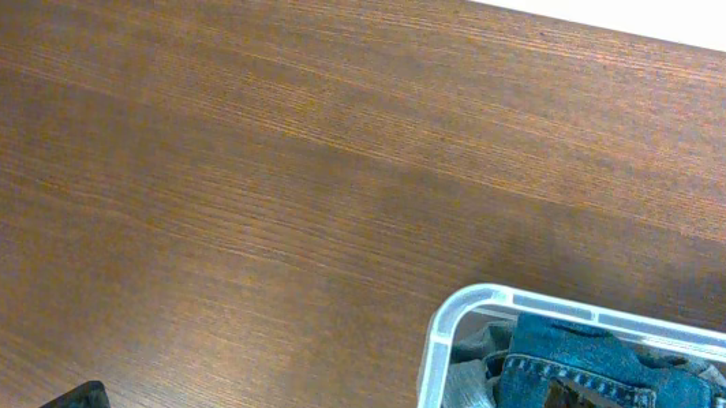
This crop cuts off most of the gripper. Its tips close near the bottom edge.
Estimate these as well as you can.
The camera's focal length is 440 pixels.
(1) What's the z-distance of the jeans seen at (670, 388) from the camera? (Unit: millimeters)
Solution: 226
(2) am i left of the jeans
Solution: yep
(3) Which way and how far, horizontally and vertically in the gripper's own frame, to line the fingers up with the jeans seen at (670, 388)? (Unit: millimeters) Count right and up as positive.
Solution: 176, -93
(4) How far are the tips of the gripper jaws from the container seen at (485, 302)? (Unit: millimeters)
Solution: 147
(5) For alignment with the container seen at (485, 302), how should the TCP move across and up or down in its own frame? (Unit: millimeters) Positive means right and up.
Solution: 77, -49
